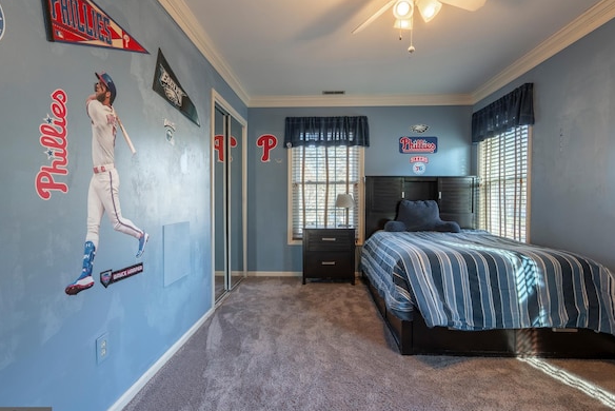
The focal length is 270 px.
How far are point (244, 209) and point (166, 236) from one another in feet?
6.47

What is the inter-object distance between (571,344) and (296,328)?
2059 millimetres

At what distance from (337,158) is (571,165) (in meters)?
2.53

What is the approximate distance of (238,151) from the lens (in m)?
3.92

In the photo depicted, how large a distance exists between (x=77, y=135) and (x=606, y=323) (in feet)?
11.0

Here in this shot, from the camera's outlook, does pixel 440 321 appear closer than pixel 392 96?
Yes

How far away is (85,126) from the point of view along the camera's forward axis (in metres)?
1.26

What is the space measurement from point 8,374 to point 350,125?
3738mm

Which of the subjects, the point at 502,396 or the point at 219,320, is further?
the point at 219,320

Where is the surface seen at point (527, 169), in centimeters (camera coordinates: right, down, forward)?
(234, -39, 276)

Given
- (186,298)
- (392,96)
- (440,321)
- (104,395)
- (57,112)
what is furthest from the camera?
(392,96)

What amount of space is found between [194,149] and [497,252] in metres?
2.59

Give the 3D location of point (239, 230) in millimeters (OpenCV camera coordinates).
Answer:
(-987, 362, 3935)

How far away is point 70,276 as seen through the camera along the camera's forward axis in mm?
1196

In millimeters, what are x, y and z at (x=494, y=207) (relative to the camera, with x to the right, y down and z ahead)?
(2413, 20, 3358)

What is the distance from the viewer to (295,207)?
4012 millimetres

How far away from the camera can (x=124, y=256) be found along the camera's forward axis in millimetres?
1520

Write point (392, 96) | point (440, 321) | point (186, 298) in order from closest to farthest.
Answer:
point (440, 321) < point (186, 298) < point (392, 96)

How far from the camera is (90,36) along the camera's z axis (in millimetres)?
1296

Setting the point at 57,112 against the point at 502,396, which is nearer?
the point at 57,112

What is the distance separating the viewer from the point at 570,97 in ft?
7.42

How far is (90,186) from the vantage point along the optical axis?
129 centimetres

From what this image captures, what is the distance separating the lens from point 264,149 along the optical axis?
399 centimetres
